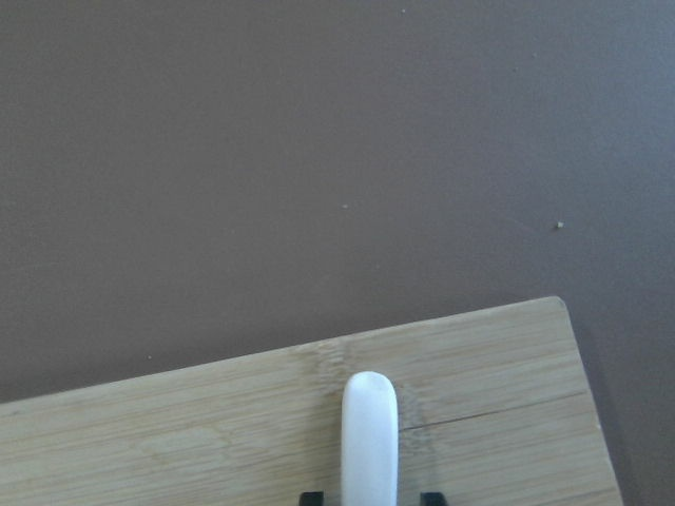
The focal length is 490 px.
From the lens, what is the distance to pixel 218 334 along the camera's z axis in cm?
18.3

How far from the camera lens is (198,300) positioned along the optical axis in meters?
0.19

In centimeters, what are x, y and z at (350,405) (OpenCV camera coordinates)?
(0.4, 4.7, 15.5)

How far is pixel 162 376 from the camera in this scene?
0.17 metres

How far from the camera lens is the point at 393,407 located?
0.16 metres

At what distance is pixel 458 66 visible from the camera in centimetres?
20.9

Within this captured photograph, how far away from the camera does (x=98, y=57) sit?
0.21m

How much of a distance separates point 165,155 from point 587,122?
0.575 ft

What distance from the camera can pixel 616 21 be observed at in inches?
8.51

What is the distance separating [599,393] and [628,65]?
14.0 cm

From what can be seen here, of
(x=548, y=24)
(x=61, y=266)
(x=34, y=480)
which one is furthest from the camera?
(x=548, y=24)

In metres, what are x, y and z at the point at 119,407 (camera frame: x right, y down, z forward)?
(-0.073, 0.050, 0.163)

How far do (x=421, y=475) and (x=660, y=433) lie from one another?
9.3 cm

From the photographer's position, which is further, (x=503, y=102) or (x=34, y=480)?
(x=503, y=102)

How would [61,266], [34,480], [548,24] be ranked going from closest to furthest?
[34,480] < [61,266] < [548,24]

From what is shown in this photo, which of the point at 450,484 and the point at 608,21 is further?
the point at 608,21

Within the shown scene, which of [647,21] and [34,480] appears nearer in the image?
[34,480]

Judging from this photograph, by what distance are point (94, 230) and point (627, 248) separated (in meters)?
0.21

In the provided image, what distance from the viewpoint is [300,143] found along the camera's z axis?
7.89 inches

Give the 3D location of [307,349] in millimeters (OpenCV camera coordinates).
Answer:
(-11, 32, 169)

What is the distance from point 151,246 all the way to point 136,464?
0.08m

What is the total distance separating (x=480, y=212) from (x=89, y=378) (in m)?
0.16

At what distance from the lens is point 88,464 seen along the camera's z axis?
158mm
